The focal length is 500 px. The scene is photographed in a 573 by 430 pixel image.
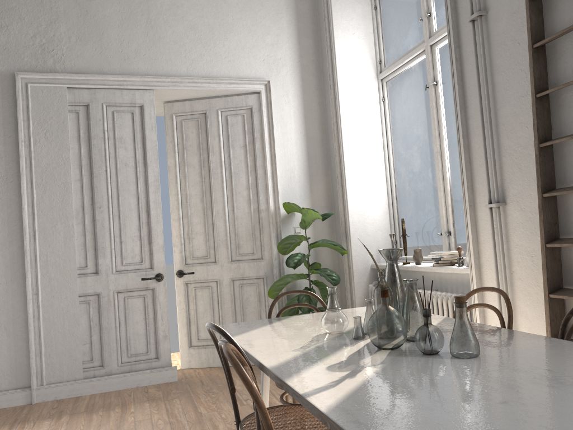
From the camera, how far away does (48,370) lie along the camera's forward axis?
14.4ft

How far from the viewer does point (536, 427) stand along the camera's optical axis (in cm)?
110

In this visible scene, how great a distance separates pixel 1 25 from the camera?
14.7 feet

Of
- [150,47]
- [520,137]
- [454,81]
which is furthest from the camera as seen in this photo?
[150,47]

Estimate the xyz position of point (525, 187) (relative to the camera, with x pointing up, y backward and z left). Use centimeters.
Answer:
(18, -278, -134)

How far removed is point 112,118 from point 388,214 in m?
2.89

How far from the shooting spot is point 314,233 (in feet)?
17.3

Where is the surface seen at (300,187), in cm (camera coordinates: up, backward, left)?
(33, -524, -14)

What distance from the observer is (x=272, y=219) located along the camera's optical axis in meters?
5.11

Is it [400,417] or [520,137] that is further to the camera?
[520,137]

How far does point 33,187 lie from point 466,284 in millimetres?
3774

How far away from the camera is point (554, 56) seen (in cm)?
255

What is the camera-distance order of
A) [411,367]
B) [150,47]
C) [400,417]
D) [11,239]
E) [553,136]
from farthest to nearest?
[150,47] > [11,239] > [553,136] > [411,367] > [400,417]

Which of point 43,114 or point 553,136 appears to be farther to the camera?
point 43,114

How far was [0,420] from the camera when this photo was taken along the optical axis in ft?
12.9

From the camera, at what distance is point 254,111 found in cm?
518

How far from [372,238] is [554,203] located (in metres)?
2.56

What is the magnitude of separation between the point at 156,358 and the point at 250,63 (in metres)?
3.10

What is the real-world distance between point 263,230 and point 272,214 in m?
0.19

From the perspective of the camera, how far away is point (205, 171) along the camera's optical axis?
5227 mm

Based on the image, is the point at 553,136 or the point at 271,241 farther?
the point at 271,241

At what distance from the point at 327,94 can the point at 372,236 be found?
1.59 metres

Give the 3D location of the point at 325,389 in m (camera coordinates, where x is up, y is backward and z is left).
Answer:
(-0.51, -1.49, -0.12)
